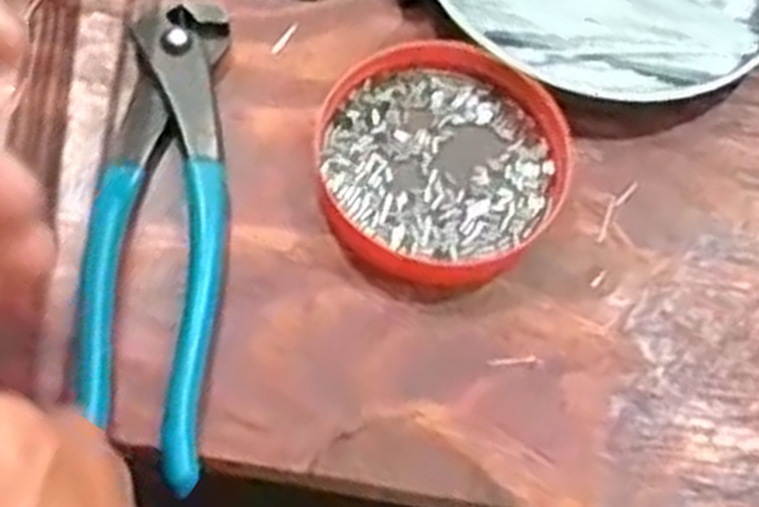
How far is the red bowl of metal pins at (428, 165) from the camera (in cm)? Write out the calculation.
Edge pixels: (314, 165), (573, 165)
Actual span ~ 8.4 cm
Apparent span = 573 - 314 = 259 px
Focal length ~ 1110 px
Depth = focal length * actual span / apparent span = 1110 * 8.4 / 259 = 36.0 cm
